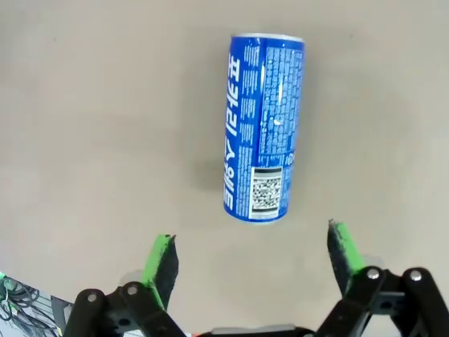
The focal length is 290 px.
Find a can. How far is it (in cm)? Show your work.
Position in the image: (261, 127)
Edge pixels: (225, 126), (298, 130)
Span in the image = √((298 - 225)² + (130 - 126)²) = 73 px
Actual span ≈ 5.1 cm
Distance from the camera = focal length × actual span / span in the image = 290 × 5.1 / 73 = 20.3 cm
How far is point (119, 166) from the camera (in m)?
0.25
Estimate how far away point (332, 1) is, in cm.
20.4
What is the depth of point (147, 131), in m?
0.24
